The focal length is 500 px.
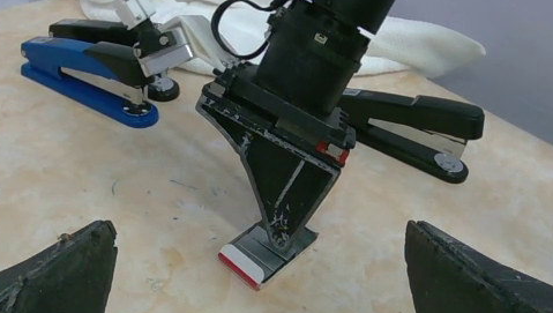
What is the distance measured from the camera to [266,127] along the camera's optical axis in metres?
0.312

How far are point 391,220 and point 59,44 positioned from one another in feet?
1.123

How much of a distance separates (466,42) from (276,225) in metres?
0.416

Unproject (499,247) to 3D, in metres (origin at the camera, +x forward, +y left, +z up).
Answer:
(0.423, -0.187, -0.077)

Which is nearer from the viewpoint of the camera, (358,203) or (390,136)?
(358,203)

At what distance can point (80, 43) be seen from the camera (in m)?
0.460

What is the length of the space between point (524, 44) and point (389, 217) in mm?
347

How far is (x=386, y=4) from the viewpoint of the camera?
29.4cm

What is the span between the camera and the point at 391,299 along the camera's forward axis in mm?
359

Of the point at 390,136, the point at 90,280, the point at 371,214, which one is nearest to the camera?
the point at 90,280

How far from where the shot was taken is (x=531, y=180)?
1.673 feet

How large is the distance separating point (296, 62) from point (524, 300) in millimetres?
230

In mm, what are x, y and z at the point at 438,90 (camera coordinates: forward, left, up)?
(630, -201, 82)

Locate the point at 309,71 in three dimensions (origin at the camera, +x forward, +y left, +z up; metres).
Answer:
(0.300, -0.020, 0.051)

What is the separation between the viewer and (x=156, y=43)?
0.324m

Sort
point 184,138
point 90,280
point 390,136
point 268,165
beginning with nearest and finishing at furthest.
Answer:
point 90,280 → point 268,165 → point 184,138 → point 390,136

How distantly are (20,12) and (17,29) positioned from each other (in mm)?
46

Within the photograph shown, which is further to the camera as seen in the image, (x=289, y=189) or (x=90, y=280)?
(x=289, y=189)

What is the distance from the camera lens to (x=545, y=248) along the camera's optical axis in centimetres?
43.2

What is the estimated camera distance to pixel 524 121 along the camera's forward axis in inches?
25.92

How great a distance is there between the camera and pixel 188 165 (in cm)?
43.1

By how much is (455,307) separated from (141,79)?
0.372m

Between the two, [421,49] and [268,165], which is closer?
[268,165]
